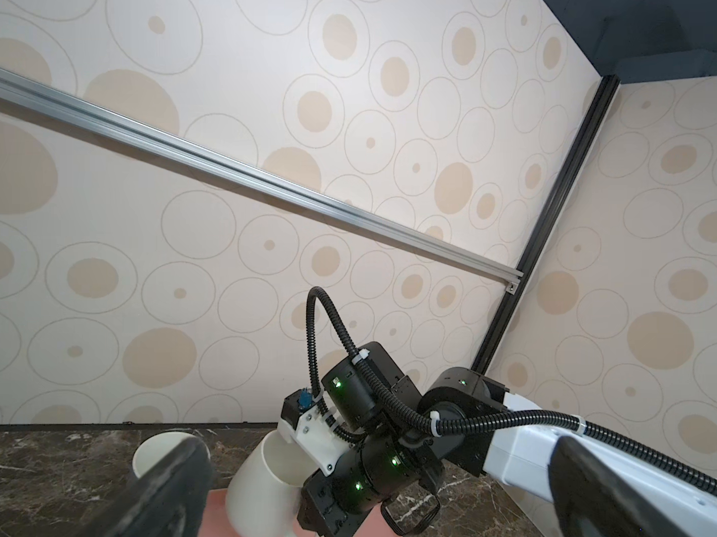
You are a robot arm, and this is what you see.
Q1. Which of these two is further from the camera: pixel 651,459, pixel 17,499? Reply in plain English.
A1. Comparing pixel 651,459 with pixel 17,499, the object at greater depth is pixel 17,499.

Q2. Give me the depth of the mug near 264,491. Reply in plain English.
A2. The estimated depth of the mug near 264,491 from the camera is 40 centimetres.

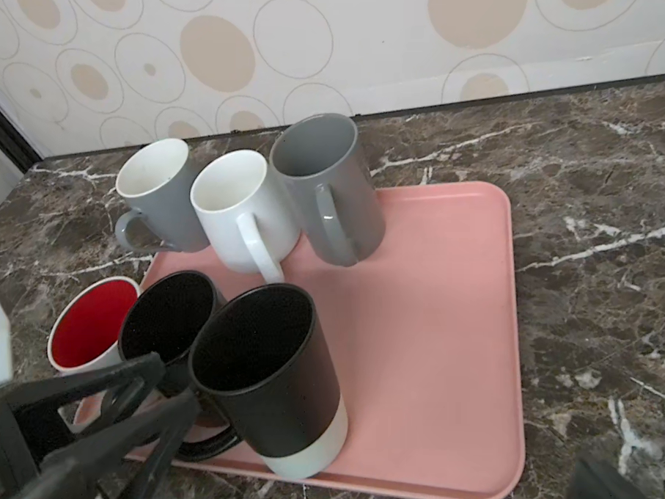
Q3. Which of these two is further from the camera: pixel 515,92, pixel 171,310? Reply in plain English.
A3. Comparing pixel 515,92 with pixel 171,310, the object at greater depth is pixel 515,92.

Q4. Give me the depth of pixel 643,196. Reply in plain English.
A4. The estimated depth of pixel 643,196 from the camera is 43 centimetres.

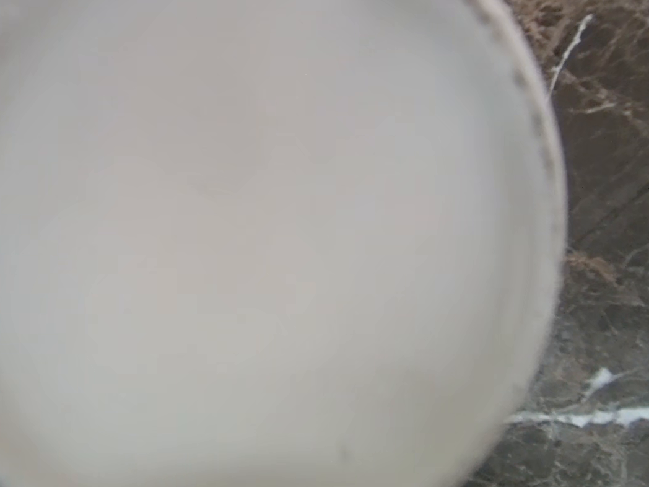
Q5. Which of these two is further from the camera: pixel 481,466, pixel 285,484? Reply in plain English.
A5. Comparing pixel 481,466 with pixel 285,484, the object at greater depth is pixel 481,466.

Q6. Give me the depth of pixel 646,328. Reply in plain English.
A6. The estimated depth of pixel 646,328 from the camera is 17 centimetres.

